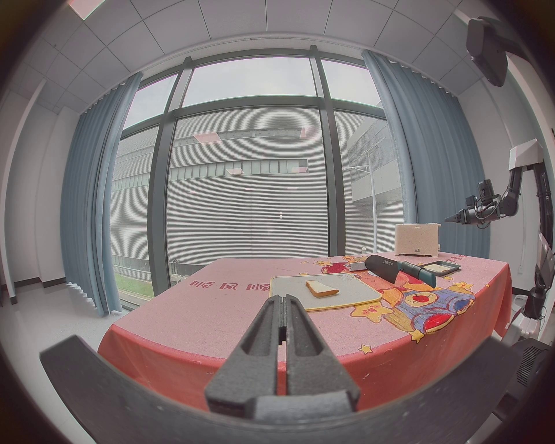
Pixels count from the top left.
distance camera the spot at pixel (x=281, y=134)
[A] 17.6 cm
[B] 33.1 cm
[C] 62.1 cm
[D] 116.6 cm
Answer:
[D]
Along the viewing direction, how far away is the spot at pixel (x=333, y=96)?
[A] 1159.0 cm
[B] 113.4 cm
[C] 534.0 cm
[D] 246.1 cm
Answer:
[B]
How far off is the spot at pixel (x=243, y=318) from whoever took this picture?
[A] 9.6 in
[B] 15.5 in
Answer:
[A]
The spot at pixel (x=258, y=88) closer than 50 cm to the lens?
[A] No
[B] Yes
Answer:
[A]
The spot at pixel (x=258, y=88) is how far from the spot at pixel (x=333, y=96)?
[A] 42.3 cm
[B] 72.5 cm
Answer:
[B]
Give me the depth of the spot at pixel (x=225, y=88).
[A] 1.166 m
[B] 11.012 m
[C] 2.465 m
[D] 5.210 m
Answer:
[A]
